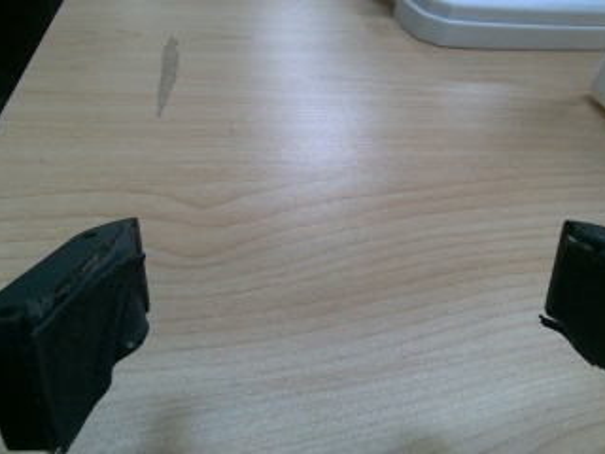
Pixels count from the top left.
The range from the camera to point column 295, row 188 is 169mm.
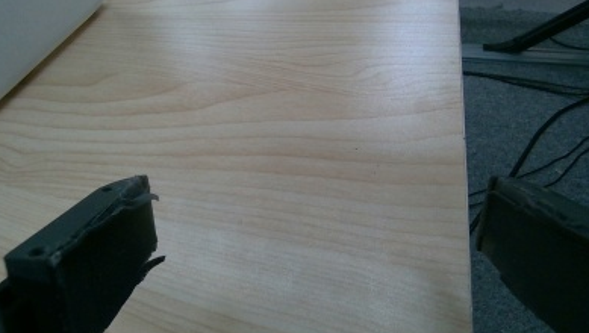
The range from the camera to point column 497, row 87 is 1041mm.
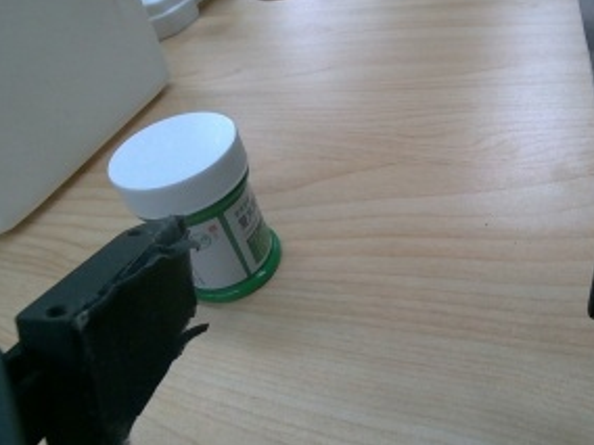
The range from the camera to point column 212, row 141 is 143mm.
